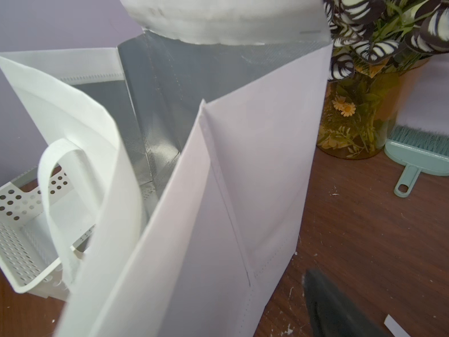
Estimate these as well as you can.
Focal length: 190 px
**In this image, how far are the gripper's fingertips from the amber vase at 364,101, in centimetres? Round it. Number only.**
36

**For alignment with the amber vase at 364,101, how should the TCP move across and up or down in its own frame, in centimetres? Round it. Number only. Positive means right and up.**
23, 4

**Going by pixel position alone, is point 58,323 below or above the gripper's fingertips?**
below

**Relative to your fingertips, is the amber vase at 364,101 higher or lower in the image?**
higher

